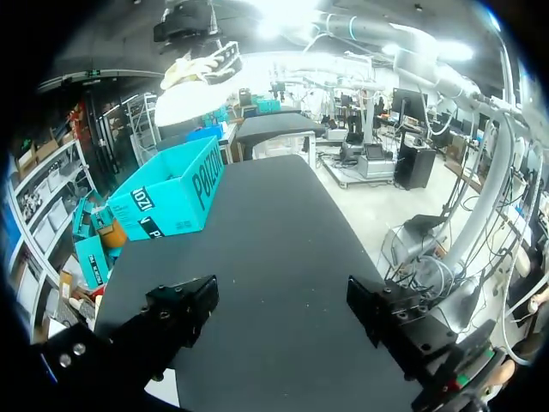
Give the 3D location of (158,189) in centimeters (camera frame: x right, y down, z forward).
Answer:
(-27.9, -5.3, 34.6)

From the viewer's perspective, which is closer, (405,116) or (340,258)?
(340,258)

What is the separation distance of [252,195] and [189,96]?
1.307ft

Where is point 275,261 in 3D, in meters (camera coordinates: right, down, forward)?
(-0.009, 0.098, 0.353)

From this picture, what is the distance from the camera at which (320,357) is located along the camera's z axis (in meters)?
0.20

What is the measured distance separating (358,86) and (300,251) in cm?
180.3

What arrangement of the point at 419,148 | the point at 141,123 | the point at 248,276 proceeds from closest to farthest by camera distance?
1. the point at 248,276
2. the point at 419,148
3. the point at 141,123

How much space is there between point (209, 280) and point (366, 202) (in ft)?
5.80

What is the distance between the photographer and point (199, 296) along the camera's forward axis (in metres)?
0.08

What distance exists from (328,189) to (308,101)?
9.358ft

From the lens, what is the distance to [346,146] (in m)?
2.16

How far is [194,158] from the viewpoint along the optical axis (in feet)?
2.28

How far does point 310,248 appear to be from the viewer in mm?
373

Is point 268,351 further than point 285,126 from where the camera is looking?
No

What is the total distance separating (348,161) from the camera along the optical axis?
7.096 feet

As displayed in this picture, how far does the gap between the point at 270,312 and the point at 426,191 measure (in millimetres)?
2379

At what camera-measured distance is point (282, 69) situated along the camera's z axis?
1.17m

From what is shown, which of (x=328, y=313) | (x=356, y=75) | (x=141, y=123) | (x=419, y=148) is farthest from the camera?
(x=141, y=123)

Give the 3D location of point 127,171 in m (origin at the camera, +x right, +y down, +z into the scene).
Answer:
(-3.100, -0.832, 2.635)

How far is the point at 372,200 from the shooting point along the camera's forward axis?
164.8cm

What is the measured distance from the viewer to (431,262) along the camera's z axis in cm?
68.6

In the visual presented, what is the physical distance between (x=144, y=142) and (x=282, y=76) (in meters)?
3.46

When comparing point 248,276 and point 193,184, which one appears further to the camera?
point 193,184
